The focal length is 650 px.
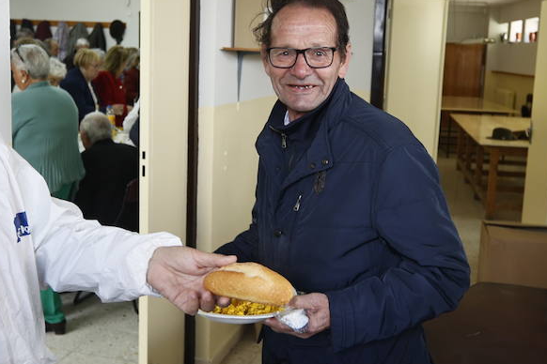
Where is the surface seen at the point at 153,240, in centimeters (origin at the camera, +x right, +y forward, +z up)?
(-27, 152, -13)

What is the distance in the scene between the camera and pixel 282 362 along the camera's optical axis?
167cm

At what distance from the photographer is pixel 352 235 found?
1551 mm

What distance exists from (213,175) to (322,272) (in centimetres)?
190

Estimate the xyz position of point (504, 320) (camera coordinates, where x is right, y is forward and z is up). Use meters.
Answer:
(0.74, 2.09, -0.44)

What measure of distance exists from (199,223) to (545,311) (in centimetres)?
185

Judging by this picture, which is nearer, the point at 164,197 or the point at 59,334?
the point at 164,197

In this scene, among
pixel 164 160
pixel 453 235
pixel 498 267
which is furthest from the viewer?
pixel 498 267

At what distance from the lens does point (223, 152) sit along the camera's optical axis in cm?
354

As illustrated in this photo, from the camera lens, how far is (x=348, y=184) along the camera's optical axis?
5.06 ft

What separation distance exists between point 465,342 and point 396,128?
0.73 metres

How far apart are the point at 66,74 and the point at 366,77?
2.29 meters

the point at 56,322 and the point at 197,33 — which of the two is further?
the point at 56,322

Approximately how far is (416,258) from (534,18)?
822 cm

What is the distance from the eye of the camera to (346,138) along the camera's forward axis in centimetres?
157

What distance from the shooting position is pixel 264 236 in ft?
5.74

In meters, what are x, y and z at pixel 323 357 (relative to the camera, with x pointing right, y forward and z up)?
(0.12, 1.59, -0.42)

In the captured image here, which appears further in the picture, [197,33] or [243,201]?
[243,201]

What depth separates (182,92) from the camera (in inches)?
124

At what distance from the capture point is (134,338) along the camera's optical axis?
384 cm

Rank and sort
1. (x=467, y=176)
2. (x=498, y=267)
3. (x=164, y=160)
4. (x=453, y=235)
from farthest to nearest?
(x=467, y=176), (x=498, y=267), (x=164, y=160), (x=453, y=235)

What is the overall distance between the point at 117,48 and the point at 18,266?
4.22 m

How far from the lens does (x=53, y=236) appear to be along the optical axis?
1.47 m
